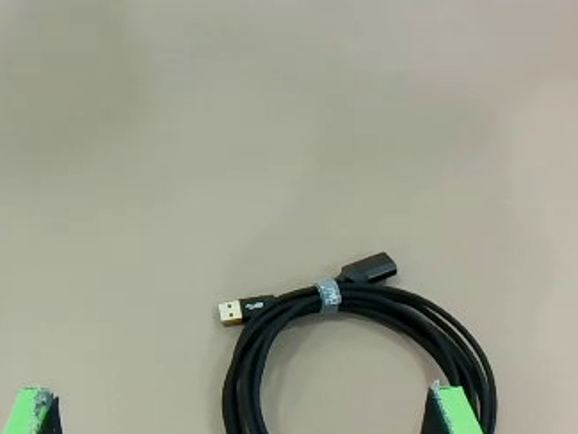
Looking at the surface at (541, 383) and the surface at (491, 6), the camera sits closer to the surface at (541, 383).
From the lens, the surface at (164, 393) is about 34.8 centimetres away.
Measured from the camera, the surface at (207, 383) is 35.3 centimetres away.
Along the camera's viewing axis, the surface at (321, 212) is 41.2 centimetres out.
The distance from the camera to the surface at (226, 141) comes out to 43.1 centimetres.
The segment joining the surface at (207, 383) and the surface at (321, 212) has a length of 13.1 centimetres.
